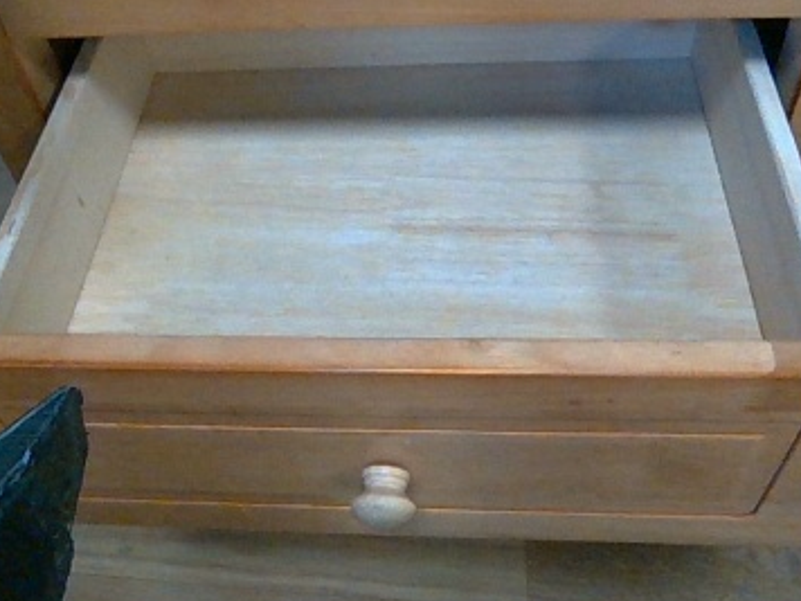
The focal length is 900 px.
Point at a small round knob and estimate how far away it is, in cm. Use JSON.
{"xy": [385, 507], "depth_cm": 32.8}
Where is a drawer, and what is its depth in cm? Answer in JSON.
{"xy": [509, 271], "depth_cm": 43.8}
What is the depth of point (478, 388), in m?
0.290
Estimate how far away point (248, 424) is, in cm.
31.9
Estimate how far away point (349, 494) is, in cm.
35.4
